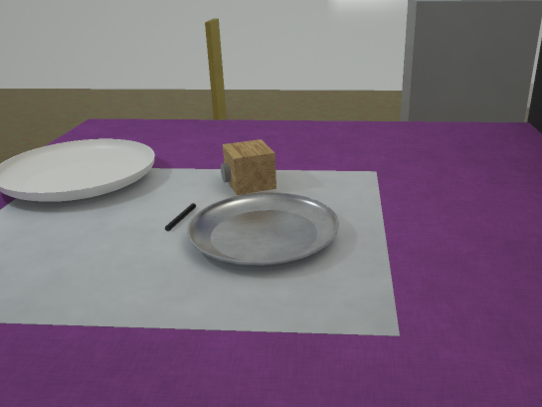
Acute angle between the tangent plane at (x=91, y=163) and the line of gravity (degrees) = 88°
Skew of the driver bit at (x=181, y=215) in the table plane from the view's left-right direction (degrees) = 70°
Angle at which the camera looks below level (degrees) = 25°
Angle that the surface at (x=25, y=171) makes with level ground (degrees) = 22°
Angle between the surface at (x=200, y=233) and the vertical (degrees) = 68°
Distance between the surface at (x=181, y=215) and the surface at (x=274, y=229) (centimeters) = 14 centimeters
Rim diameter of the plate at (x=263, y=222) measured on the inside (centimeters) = 19 centimeters
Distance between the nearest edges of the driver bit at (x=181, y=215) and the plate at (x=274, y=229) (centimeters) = 3 centimeters
